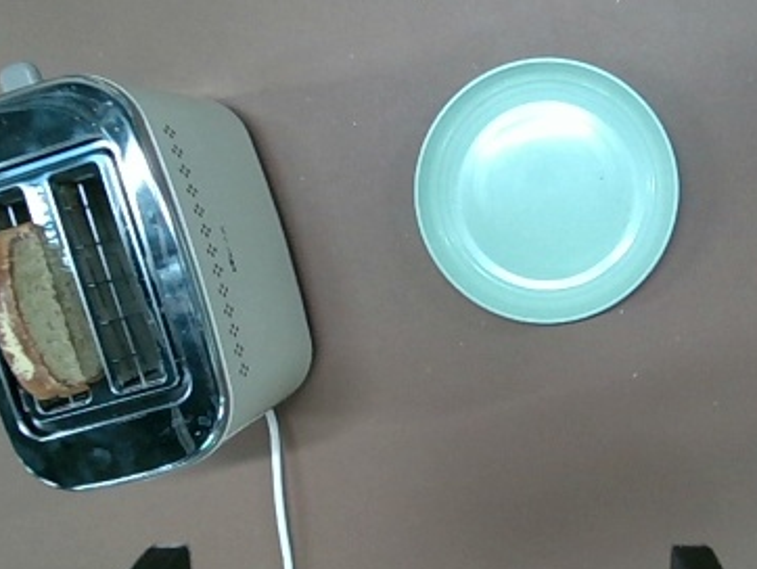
> Tapping the toaster on its left edge sends it which way, away from the centre or toward the centre of the image?
toward the centre
> Could the gripper sweep through the whole left half of the photo and hit the toaster?
yes
